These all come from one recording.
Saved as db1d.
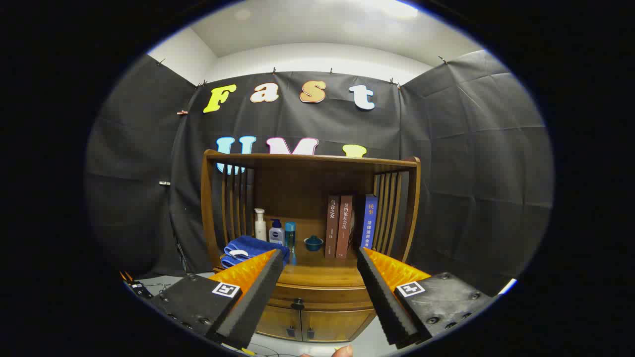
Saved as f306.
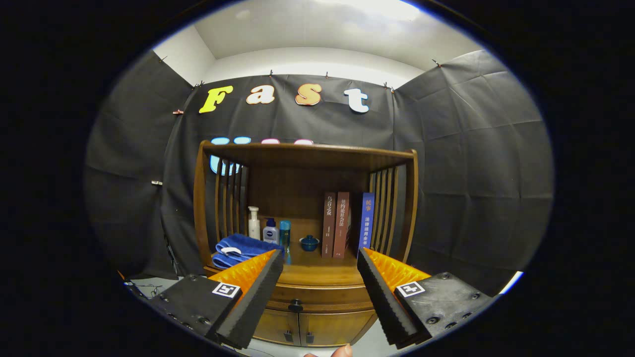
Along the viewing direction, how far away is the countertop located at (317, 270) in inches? Around 17.1 inches.
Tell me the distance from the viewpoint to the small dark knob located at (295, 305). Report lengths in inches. Around 11.9 inches.
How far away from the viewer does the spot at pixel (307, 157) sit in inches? Around 17.9 inches.
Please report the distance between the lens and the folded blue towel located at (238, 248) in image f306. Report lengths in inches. Around 16.1 inches.
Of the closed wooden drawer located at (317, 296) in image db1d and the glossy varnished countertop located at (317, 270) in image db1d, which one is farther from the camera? The glossy varnished countertop.
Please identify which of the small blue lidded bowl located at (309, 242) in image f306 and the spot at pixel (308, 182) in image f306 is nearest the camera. The small blue lidded bowl located at (309, 242) in image f306.
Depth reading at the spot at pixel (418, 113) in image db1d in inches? Around 40.8 inches.
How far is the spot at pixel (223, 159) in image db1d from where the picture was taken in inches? Around 16.6 inches.
